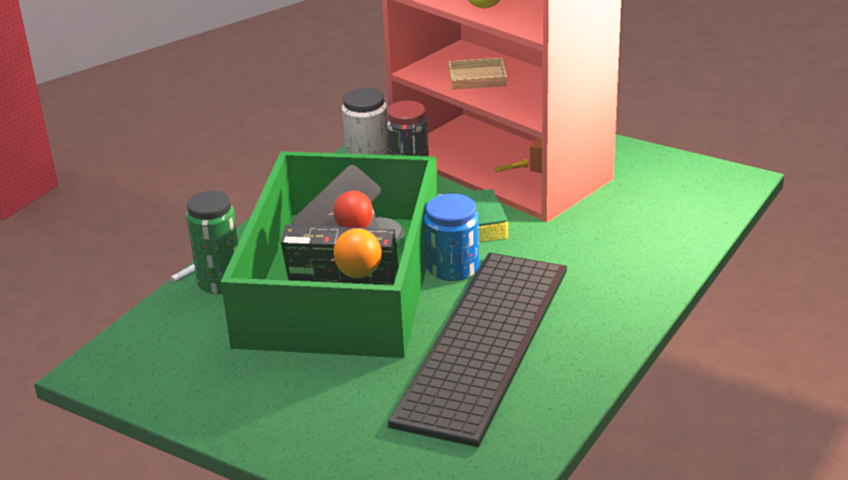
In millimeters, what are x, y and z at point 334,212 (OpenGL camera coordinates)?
(-137, 42, -2110)

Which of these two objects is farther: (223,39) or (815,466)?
(223,39)

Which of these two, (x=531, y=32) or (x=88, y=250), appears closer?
(x=531, y=32)

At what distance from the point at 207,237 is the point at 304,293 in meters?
0.220

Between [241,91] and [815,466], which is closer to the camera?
[815,466]

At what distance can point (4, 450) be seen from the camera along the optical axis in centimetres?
321.3

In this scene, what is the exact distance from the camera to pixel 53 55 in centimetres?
483.5

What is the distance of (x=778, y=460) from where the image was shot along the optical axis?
3.078 meters

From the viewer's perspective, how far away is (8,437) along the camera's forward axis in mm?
3251

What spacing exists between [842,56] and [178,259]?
242.7cm

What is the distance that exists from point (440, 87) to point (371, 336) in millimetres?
555

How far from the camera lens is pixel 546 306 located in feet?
6.775

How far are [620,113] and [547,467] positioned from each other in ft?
9.293

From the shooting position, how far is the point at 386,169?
225.6 cm

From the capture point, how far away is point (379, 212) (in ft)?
7.558

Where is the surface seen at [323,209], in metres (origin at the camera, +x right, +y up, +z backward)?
(-0.160, 0.048, -2.184)

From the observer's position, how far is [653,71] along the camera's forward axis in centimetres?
473.4

